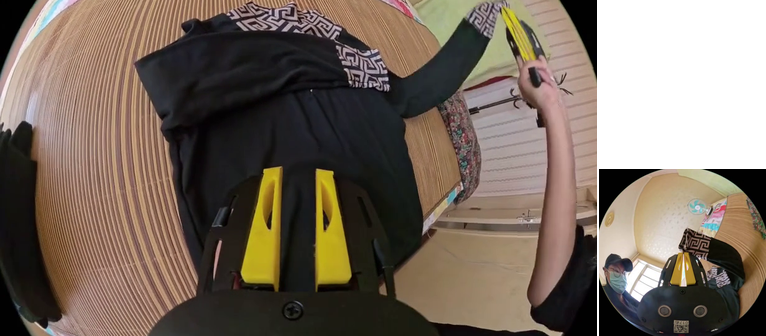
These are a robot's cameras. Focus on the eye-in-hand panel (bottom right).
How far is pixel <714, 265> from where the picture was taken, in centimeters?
42.9 centimeters.
